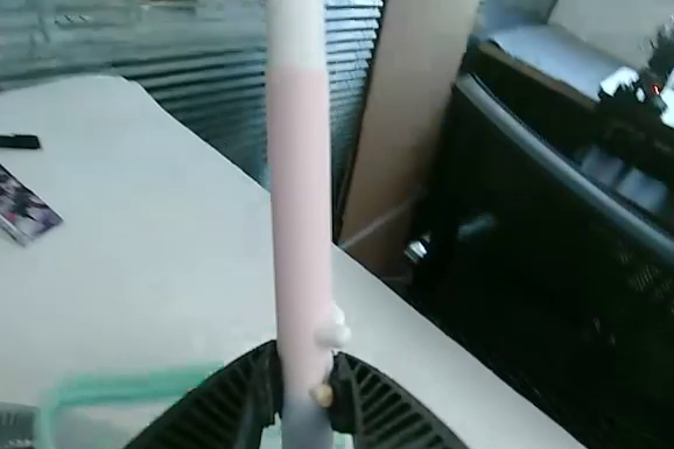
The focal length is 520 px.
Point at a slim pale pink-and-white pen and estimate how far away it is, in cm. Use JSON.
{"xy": [297, 65], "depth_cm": 10.9}
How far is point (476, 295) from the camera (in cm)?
67.8
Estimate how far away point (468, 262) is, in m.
0.67
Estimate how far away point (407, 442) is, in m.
0.10
